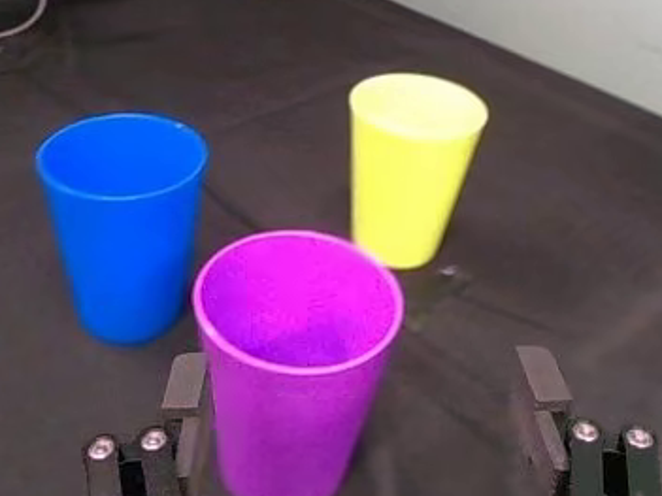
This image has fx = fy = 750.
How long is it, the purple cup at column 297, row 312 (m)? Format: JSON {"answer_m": 0.091}
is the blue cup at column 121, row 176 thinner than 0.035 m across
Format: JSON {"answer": false}
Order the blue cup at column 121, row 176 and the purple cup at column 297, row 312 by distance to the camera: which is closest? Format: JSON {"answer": "purple cup"}
